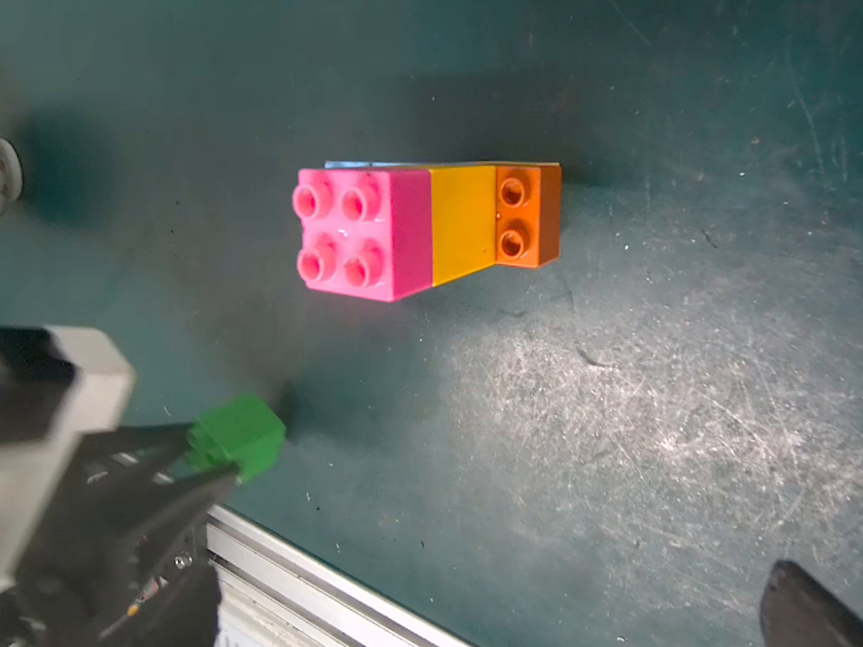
Width-wise, the square pink plastic brick seen at [362, 210] comes in at 3.6 cm.
The scene depth at the square pink plastic brick seen at [362, 210] is 14.1 cm.
Straight-line distance, the square pink plastic brick seen at [362, 210] to the yellow brick seen at [460, 183]: 4.0 cm.
In camera coordinates, the yellow brick seen at [460, 183] has a depth of 17.1 cm.
